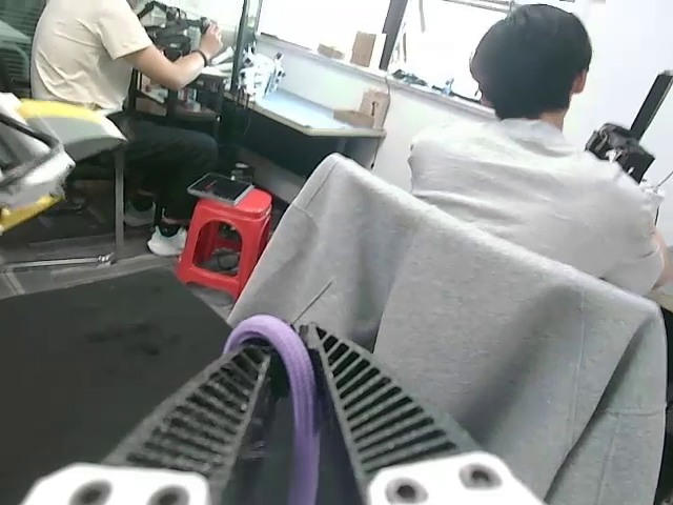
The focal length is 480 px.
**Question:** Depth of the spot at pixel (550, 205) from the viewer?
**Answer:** 73.7 cm or so.

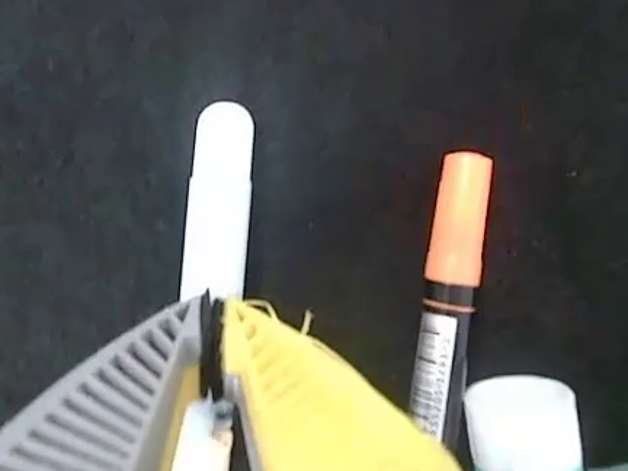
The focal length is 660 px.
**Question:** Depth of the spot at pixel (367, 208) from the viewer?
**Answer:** 14.5 cm or so.

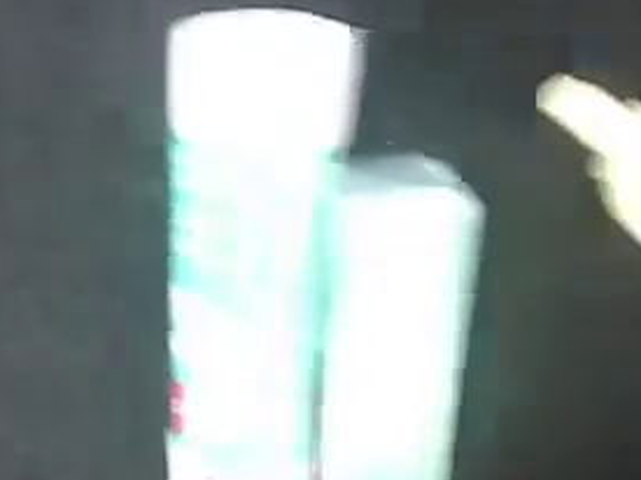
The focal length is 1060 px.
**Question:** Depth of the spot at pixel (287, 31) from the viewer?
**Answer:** 13.2 cm or so.

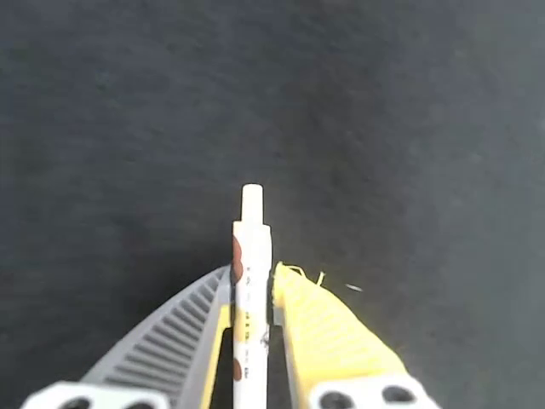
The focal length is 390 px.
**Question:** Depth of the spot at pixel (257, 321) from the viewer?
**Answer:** 12.1 cm or so.

